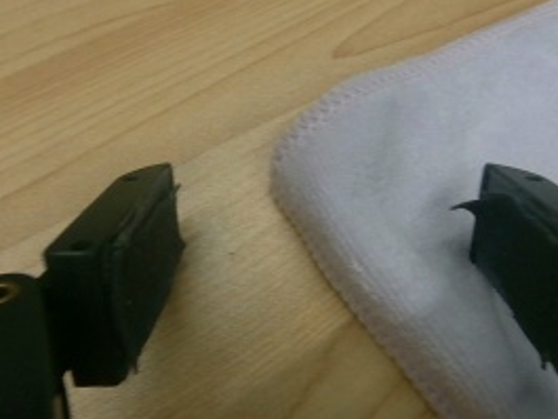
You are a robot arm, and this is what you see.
What's the camera depth reading for pixel <188, 137>? No need to be exact.
=> About 12 cm.
How far back from the lens is pixel <163, 251>? No need to be exact.
=> About 8 cm.
please estimate depth for pixel <329, 348>
No need to be exact.
=> About 10 cm.
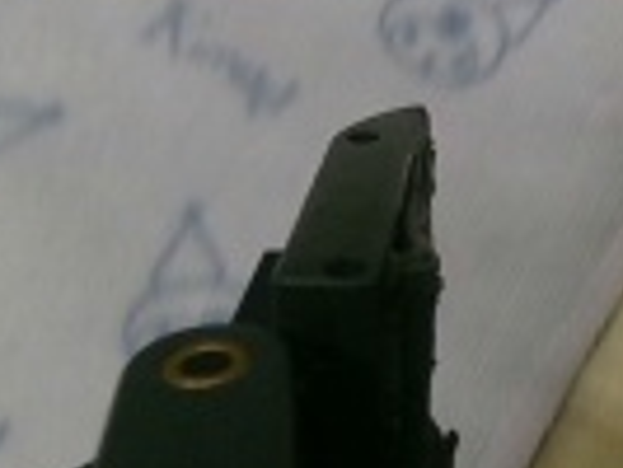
What's the camera depth reading for pixel <480, 400>? No need to be exact.
=> About 14 cm.
How far back from the lens is pixel <156, 297>? No need to be exact.
=> About 15 cm.
please estimate depth for pixel <124, 105>
No need to be exact.
=> About 16 cm.
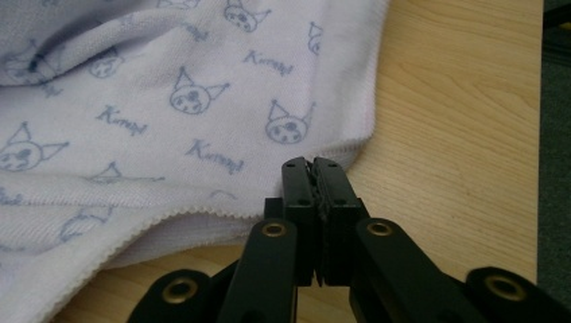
What's the camera depth reading for pixel <552, 201>? No need to be exact.
=> About 87 cm.
How far back from the lens is pixel <169, 257>? No need to be exact.
=> About 11 cm.
please estimate depth for pixel <298, 150>
No need to be exact.
=> About 13 cm.
